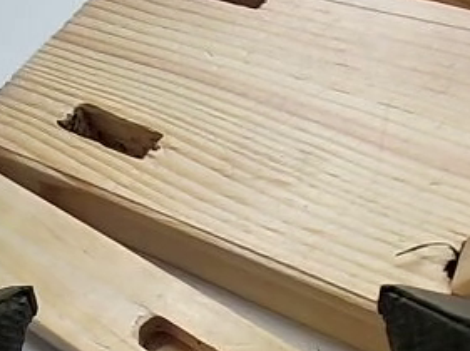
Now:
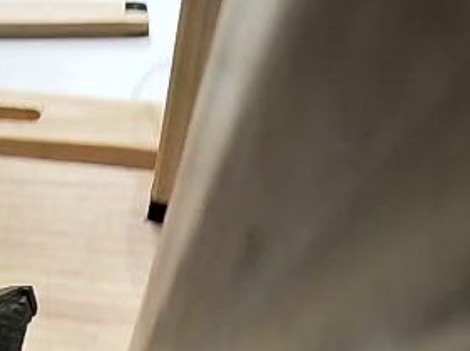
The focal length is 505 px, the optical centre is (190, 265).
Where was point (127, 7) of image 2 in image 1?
out of view
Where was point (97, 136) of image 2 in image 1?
out of view
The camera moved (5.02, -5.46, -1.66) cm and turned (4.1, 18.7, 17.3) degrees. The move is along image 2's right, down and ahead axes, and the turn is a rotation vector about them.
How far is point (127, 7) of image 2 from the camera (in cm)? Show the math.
Match in image 1: out of view, so can't triangulate
Estimated depth ≈ 32.7 cm
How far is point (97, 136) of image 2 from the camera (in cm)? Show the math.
Match in image 1: out of view, so can't triangulate
Estimated depth ≈ 25.2 cm
